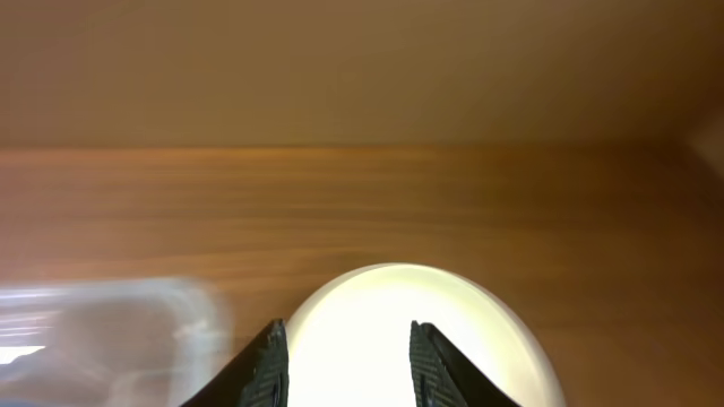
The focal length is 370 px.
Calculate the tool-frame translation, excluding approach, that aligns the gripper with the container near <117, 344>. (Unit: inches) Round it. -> 8 in to the left and 6 in down
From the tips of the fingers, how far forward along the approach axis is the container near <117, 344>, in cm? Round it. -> 14 cm
